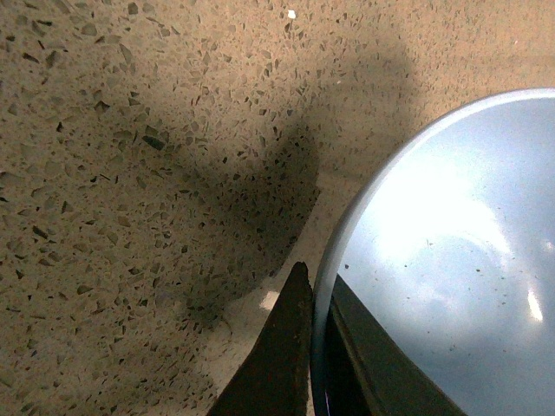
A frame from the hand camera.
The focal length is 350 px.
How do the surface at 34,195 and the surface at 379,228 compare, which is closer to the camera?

the surface at 34,195

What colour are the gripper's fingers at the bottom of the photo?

Black

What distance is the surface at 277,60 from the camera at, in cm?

10.8 cm

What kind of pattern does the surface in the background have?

Speckled, with stone-like chips

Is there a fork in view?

No

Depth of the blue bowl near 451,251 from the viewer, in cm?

13.7 cm

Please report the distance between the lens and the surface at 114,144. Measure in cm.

8.2 cm

